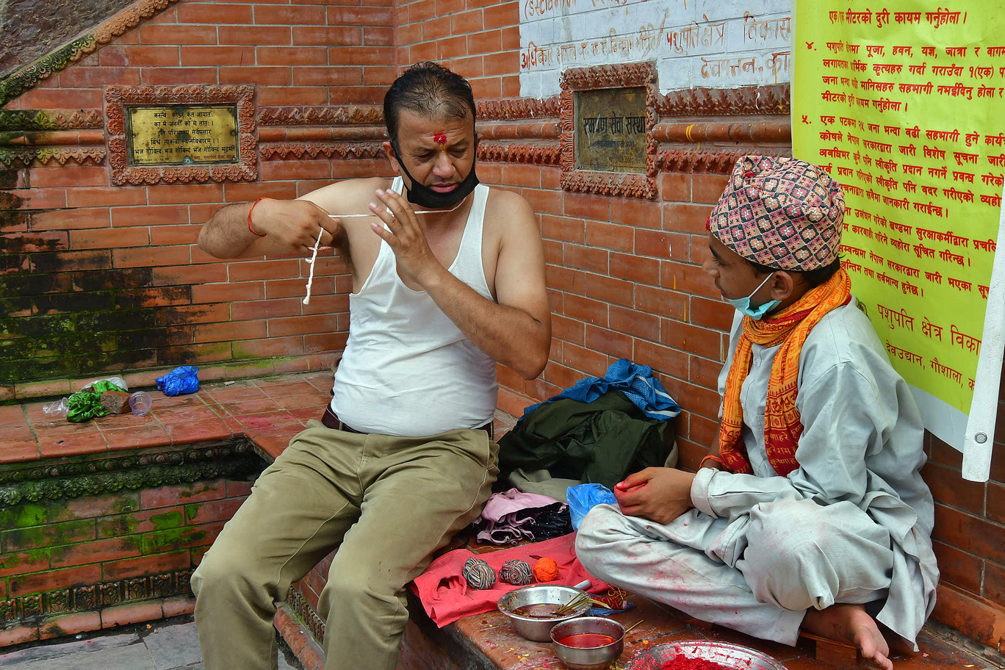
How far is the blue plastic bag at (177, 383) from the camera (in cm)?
546.1
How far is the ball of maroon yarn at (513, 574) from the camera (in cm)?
308.0
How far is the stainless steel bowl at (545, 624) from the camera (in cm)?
291.8
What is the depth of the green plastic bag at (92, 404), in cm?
502.0
